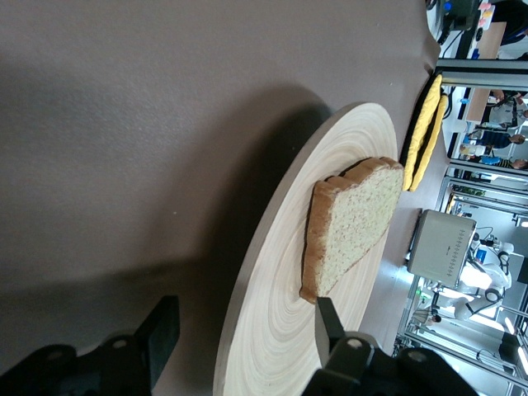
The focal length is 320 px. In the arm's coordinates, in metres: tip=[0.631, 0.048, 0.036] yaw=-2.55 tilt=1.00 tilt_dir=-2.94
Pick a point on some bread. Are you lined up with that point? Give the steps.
Bread: pixel (352, 206)
Spot straight below the gripper: (190, 293)
Error right in the picture ≈ 0.148 m
Error up in the picture ≈ 0.008 m
Picture right, in the arm's axes = (cos(yaw), sin(yaw)) = (cos(-2.55), sin(-2.55)) = (-0.830, -0.558)
Picture up, in the arm's axes = (-sin(yaw), cos(yaw)) = (0.558, -0.830)
Move = error right * picture right + error up * picture up = 0.148 * (-0.830, -0.558) + 0.008 * (0.558, -0.830) = (-0.118, -0.089) m
Target = tip + move = (0.631, 0.048) + (-0.118, -0.089) = (0.513, -0.041) m
Length of the move = sqrt((-0.118)^2 + (-0.089)^2) = 0.148 m
Lined up (within 0.02 m)? 0.148 >= 0.02, so no
